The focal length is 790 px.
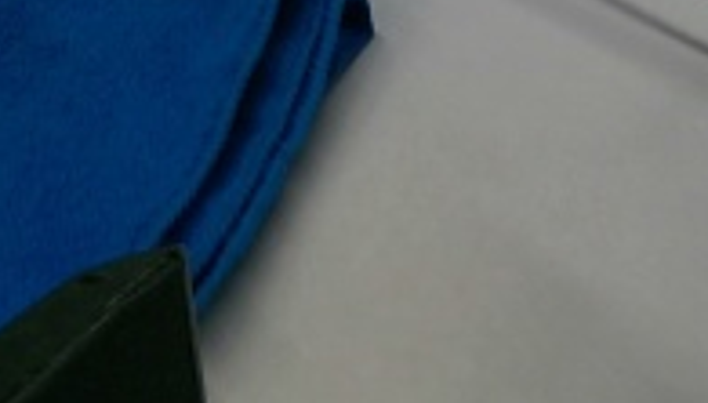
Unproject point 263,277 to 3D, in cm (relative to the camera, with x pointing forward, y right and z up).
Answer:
(20.2, -2.1, -1.9)

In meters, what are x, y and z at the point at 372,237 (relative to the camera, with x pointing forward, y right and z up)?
(0.199, 0.005, -0.009)

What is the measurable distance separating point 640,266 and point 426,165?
6.4cm

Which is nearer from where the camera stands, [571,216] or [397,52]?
[571,216]

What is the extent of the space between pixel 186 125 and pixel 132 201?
0.025 m

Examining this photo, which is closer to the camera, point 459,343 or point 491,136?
point 459,343

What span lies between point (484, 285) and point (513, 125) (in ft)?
0.161

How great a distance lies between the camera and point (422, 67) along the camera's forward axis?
23.0cm

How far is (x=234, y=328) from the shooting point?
0.196m

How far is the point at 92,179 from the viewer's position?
0.740 feet

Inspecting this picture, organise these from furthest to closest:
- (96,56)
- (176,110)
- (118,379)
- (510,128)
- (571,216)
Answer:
(96,56), (176,110), (510,128), (571,216), (118,379)

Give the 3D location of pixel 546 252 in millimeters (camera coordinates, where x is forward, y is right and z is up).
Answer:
(179, 45, -12)

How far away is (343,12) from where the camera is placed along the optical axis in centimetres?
23.5

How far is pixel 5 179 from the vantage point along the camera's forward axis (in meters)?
0.237

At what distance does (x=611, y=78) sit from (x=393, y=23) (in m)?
0.073

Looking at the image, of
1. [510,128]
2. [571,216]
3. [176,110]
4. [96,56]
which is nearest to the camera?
[571,216]

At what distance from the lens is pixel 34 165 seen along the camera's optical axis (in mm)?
236

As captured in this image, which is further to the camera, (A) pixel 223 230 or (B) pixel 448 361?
(A) pixel 223 230

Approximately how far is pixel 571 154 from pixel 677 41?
47 millimetres

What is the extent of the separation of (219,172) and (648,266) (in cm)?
11.1

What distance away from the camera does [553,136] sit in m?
0.199

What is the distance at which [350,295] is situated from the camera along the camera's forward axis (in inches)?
7.49

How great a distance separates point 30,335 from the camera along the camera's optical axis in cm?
7.6
